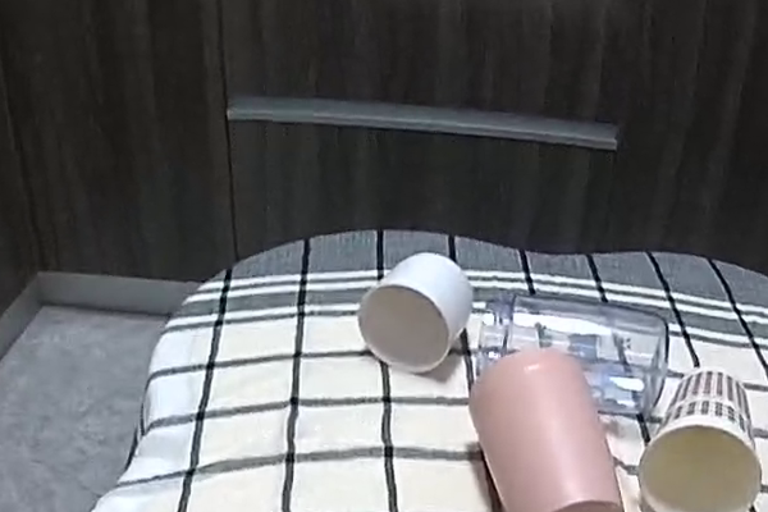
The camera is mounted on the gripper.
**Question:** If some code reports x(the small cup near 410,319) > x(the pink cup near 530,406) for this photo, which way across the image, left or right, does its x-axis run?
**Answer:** Left

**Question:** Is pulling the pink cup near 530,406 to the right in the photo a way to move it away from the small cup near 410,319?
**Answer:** Yes

